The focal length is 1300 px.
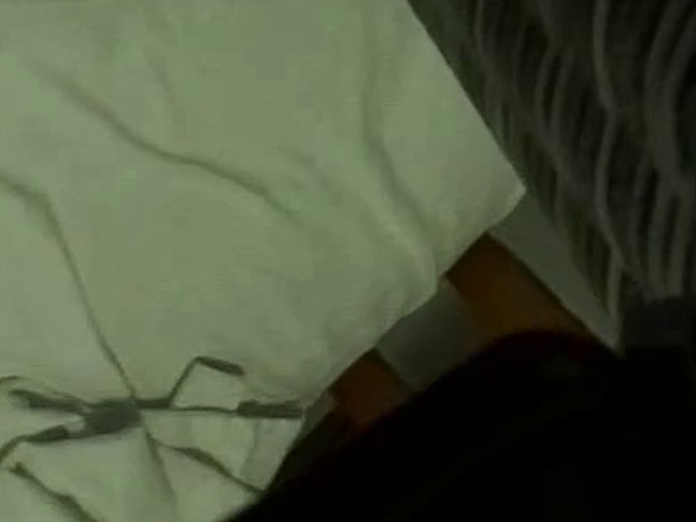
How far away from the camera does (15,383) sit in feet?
1.972

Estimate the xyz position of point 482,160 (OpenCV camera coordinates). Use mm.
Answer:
(74, -56, 713)

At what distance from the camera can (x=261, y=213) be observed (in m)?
0.631

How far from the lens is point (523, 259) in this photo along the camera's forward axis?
0.762 metres

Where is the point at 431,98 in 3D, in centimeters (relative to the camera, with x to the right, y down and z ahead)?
(4.2, -8.2, 65.3)

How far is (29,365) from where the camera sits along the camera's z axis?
1.975ft

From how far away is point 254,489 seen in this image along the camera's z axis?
713mm

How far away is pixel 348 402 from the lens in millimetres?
775

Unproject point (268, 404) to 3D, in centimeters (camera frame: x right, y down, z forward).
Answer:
(-3.9, 7.4, 70.7)

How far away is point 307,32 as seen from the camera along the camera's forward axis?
22.57 inches

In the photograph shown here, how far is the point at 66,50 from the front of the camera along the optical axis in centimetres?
50.9

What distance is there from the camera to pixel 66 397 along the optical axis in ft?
2.038

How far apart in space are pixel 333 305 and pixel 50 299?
173 millimetres
